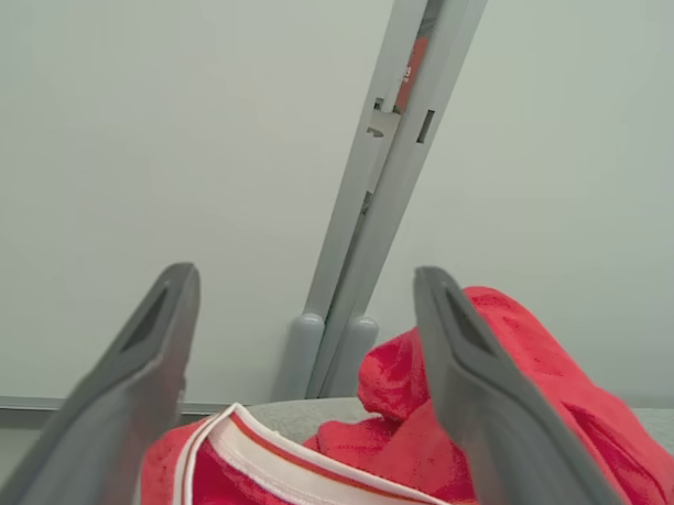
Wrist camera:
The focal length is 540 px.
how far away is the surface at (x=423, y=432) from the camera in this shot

approximately 0.233 metres

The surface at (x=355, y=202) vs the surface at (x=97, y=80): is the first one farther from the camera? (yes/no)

yes

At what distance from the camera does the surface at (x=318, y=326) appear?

approximately 0.656 metres

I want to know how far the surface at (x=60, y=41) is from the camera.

approximately 0.437 metres

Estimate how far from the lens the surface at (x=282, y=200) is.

approximately 0.572 metres

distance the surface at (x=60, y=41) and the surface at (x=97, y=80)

approximately 0.044 metres

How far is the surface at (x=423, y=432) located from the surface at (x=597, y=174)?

approximately 0.513 metres

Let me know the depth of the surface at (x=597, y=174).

approximately 0.643 metres

